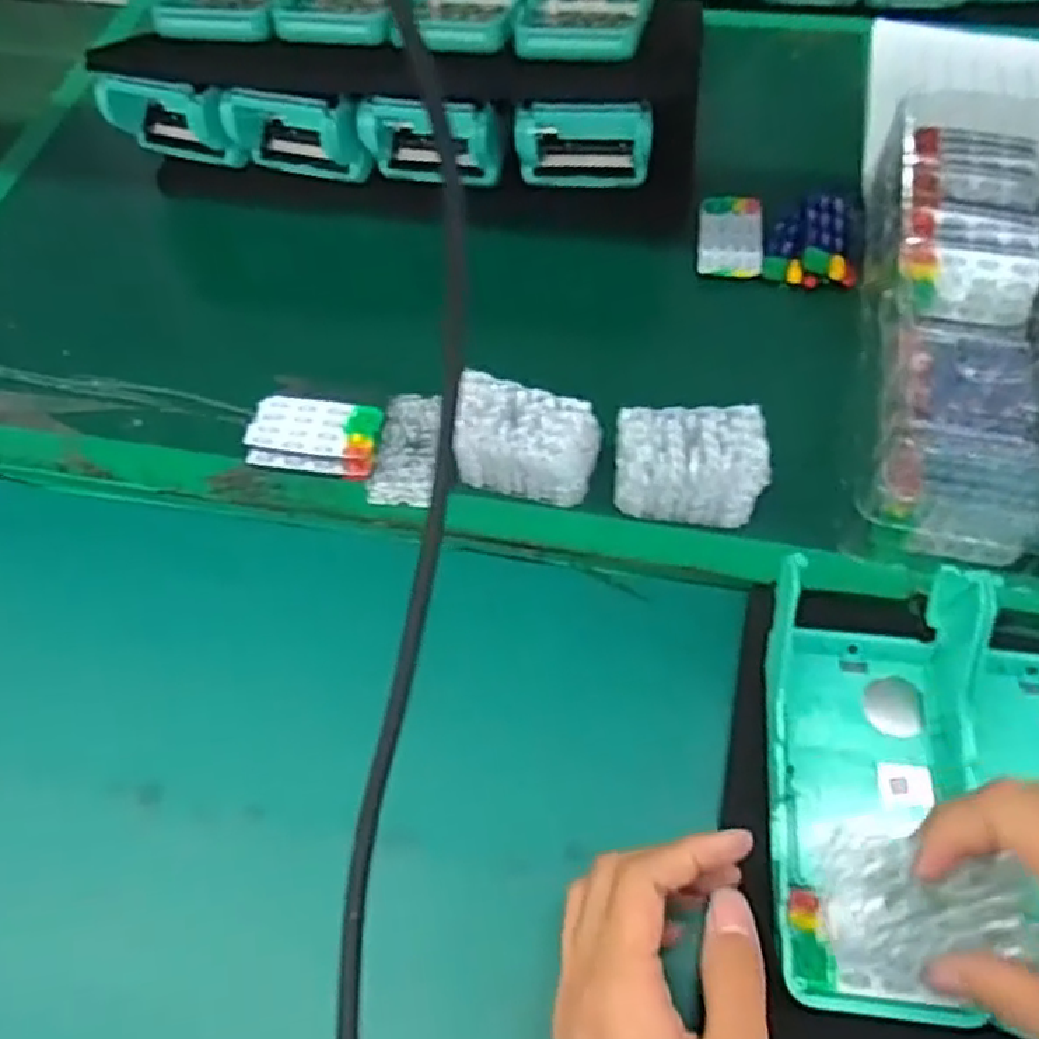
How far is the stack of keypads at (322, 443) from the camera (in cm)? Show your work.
Edge pixels: (246, 427), (378, 445)
Physical size ~ 7.0 cm
Size in pixels = sqrt((378 - 246)**2 + (445 - 427)**2) = 133 px
Focal length ~ 920 px
Distance = focal length * physical size / size in pixels = 920 * 7.0 / 133 = 48.4 cm
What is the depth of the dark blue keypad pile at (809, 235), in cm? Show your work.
Edge pixels: (810, 195), (809, 291)
Physical size ~ 5.7 cm
Size in pixels = sqrt((810 - 809)**2 + (291 - 195)**2) = 96 px
Distance = focal length * physical size / size in pixels = 920 * 5.7 / 96 = 54.6 cm
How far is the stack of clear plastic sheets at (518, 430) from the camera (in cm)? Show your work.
Edge pixels: (455, 421), (598, 455)
Physical size ~ 7.3 cm
Size in pixels = sqrt((598 - 455)**2 + (455 - 421)**2) = 147 px
Distance = focal length * physical size / size in pixels = 920 * 7.3 / 147 = 45.7 cm
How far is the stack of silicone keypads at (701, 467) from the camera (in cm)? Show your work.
Edge pixels: (615, 467), (771, 467)
Physical size ~ 7.6 cm
Size in pixels = 771 - 615 = 156 px
Distance = focal length * physical size / size in pixels = 920 * 7.6 / 156 = 44.8 cm
